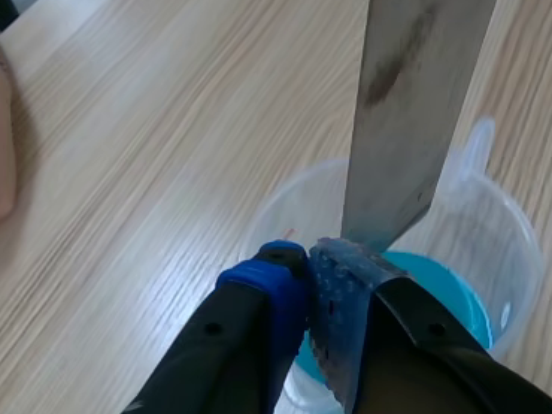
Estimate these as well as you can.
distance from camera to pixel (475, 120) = 339 mm.
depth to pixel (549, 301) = 260 mm.
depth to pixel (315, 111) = 367 mm.
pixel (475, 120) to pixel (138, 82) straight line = 228 mm.
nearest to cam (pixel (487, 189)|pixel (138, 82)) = Pixel (487, 189).
